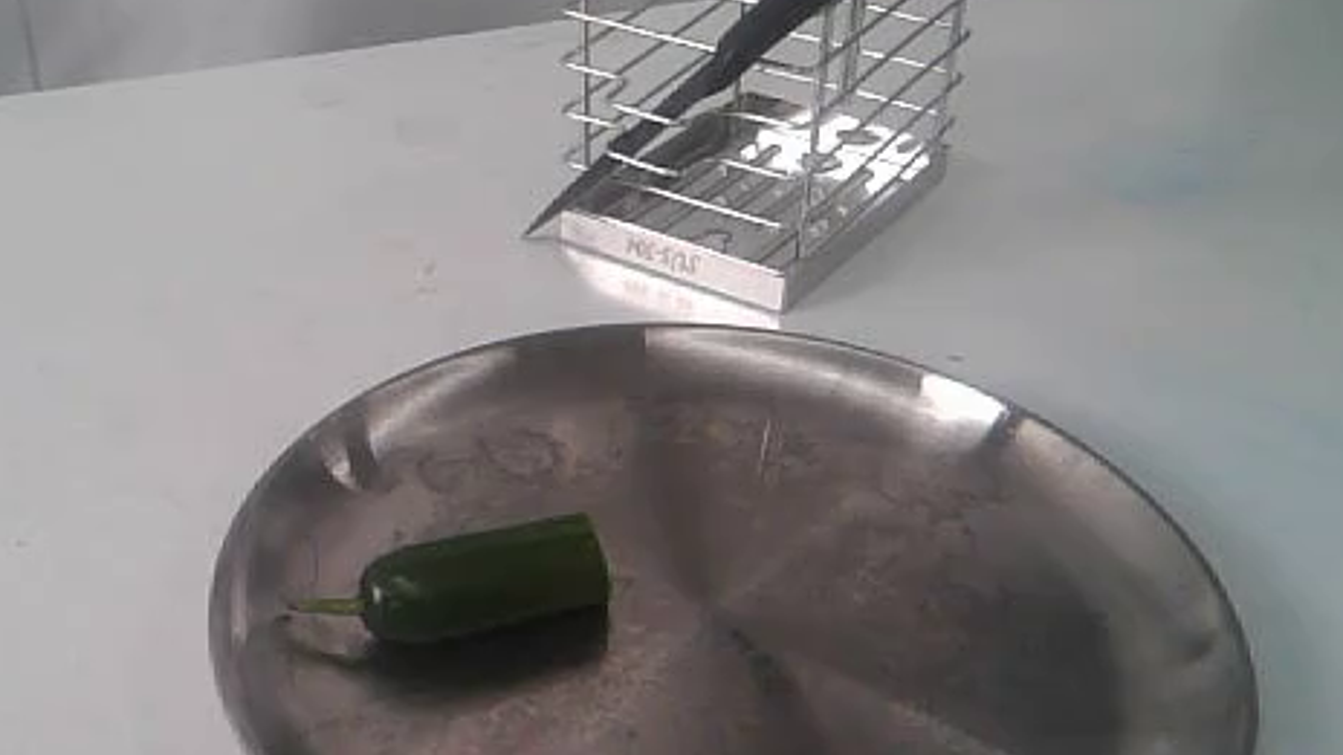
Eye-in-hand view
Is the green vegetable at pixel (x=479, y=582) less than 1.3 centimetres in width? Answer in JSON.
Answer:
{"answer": false}
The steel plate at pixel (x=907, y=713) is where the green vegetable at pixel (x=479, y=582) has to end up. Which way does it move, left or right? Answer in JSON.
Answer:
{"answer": "right"}
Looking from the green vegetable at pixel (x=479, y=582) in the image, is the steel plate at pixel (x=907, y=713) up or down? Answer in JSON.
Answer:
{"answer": "down"}
